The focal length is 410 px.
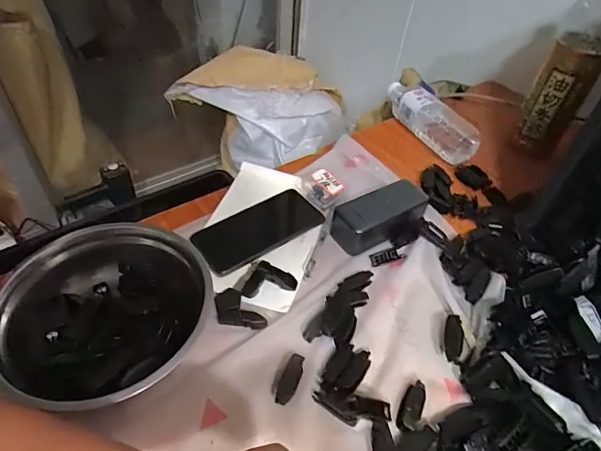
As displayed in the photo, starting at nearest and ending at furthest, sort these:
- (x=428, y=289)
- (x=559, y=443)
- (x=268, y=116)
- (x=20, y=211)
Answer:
(x=559, y=443) < (x=428, y=289) < (x=268, y=116) < (x=20, y=211)

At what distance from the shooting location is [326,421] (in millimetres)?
397

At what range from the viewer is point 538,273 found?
48.9 centimetres

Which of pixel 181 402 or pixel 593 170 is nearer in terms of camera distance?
pixel 181 402

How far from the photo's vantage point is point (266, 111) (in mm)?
1141

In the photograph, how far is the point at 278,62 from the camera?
1138mm

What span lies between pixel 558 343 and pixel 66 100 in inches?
45.24

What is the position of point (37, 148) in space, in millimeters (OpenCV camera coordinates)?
(-698, -204, 1096)

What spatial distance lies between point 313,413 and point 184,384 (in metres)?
0.13

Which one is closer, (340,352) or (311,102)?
(340,352)

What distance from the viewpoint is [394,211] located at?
53.9cm

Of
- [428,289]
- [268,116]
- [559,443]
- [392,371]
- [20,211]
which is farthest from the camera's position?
[20,211]

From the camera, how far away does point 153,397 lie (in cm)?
40.0

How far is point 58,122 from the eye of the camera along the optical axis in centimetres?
107.4

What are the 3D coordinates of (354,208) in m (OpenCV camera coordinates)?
(0.069, -0.021, 0.535)

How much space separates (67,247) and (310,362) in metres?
0.29

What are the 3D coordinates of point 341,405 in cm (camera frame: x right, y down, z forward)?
(3.9, 17.0, 39.0)

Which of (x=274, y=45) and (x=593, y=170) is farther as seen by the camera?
(x=274, y=45)

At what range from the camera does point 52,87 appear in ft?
3.34

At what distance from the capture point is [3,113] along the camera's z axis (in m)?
1.03

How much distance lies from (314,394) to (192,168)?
1127mm

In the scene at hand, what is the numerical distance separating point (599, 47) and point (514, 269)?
0.34 metres

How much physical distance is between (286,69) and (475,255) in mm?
810
